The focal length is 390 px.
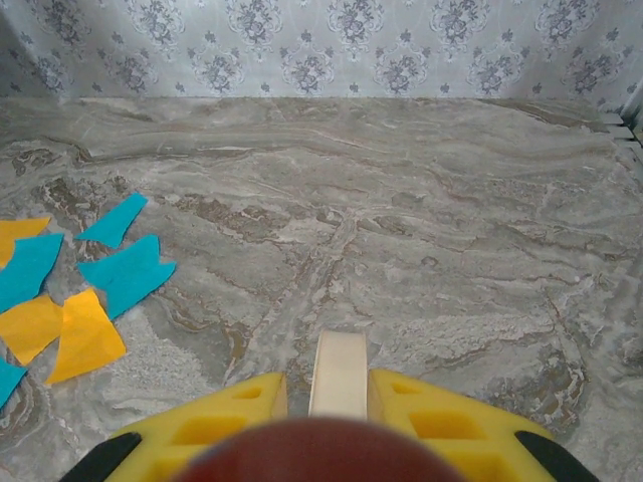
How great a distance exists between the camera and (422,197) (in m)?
0.399

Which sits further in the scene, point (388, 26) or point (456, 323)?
point (388, 26)

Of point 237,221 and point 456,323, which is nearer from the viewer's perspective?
point 456,323

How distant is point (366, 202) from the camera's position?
1.305ft

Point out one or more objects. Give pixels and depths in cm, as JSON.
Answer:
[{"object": "cream handle", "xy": [339, 362], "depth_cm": 9.6}]

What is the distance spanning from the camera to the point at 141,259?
35.9 cm

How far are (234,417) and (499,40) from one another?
0.516 metres

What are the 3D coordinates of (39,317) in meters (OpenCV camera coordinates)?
(-0.236, 0.064, 0.324)

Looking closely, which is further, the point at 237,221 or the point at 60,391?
the point at 237,221

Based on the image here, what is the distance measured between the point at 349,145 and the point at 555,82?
10.91 inches

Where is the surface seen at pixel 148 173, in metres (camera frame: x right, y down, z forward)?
(-0.195, -0.076, 0.436)

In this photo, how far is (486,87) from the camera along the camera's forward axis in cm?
49.7

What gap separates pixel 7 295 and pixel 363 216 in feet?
1.068

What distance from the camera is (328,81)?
0.504 meters

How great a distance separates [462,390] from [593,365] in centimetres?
10.1

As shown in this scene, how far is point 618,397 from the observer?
10.70 inches

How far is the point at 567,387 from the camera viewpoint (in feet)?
0.910

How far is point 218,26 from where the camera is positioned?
45.8 centimetres
